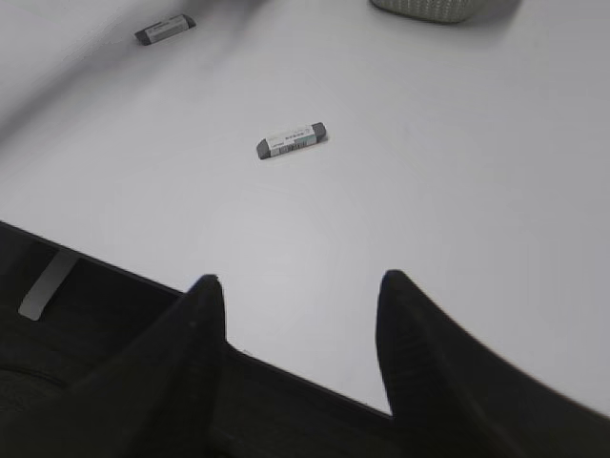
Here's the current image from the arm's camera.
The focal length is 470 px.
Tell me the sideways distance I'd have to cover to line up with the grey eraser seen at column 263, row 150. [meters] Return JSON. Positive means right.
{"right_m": -0.029}
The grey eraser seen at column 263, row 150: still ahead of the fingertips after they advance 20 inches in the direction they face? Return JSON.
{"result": false}
